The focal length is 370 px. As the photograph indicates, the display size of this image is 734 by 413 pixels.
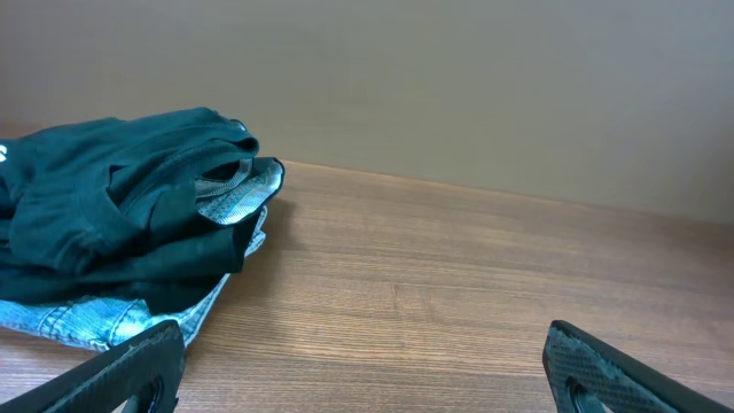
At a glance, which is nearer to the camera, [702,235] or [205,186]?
[205,186]

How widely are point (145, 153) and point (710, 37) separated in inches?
29.32

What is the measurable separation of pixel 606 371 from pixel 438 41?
20.81 inches

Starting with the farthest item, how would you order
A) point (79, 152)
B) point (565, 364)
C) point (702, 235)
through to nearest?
1. point (702, 235)
2. point (79, 152)
3. point (565, 364)

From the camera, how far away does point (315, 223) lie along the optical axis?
46.1 centimetres

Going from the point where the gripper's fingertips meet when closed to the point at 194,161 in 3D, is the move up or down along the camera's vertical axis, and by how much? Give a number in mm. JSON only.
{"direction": "up", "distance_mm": 72}

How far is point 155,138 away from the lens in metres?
0.31

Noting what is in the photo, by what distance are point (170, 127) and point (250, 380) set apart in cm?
22.3

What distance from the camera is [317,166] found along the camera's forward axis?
23.83 inches

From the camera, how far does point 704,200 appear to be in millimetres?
682

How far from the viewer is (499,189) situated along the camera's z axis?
654 millimetres

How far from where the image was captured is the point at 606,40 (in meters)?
0.53

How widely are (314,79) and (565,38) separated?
36.7 centimetres

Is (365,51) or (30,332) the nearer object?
(30,332)

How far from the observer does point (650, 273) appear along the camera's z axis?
1.665ft

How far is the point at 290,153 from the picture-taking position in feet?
1.98

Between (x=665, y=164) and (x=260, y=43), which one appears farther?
(x=665, y=164)

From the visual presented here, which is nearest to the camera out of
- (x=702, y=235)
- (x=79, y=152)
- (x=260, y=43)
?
(x=79, y=152)

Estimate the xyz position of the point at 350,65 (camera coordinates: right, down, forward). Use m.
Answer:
(-0.025, -0.205, 0.539)

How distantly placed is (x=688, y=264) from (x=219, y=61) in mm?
755

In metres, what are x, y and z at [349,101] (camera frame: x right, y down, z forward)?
(-0.028, -0.161, 0.565)

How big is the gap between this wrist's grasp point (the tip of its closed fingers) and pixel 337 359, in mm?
218

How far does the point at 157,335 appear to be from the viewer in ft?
0.28

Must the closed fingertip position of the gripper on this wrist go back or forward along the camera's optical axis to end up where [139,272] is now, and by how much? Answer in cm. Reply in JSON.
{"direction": "forward", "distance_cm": 13.8}

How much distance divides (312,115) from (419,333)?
373 mm

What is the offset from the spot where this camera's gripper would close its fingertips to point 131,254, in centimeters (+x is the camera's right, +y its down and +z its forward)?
(-15.4, -0.3, 14.7)

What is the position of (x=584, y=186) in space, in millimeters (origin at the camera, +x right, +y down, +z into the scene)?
(385, -38, 657)
